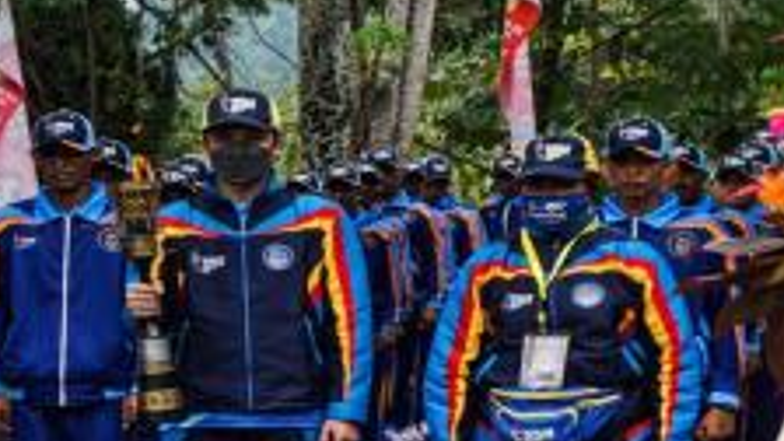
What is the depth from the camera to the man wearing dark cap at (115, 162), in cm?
1389.8
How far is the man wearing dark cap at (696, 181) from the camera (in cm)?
1479.7
